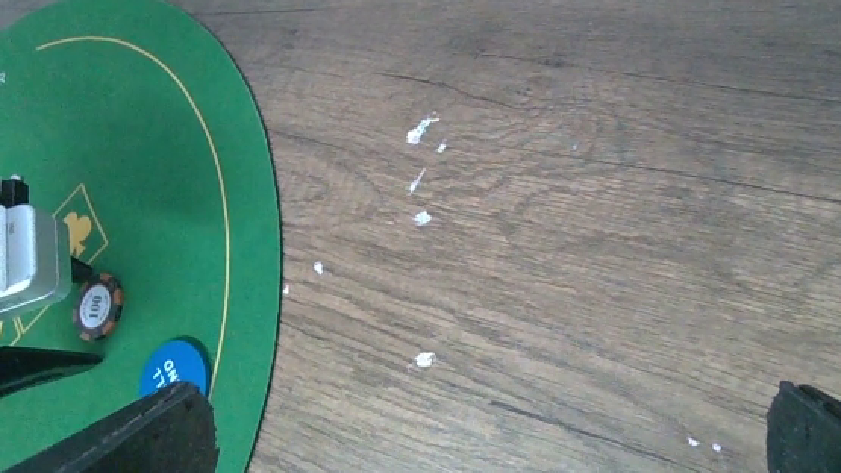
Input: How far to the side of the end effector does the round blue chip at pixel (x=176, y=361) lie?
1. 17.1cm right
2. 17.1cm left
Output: 2
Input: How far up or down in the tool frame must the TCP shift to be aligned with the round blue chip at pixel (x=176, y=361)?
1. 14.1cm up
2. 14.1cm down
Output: 2
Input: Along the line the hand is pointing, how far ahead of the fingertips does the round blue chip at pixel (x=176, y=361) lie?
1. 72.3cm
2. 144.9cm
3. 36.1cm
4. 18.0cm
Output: 4
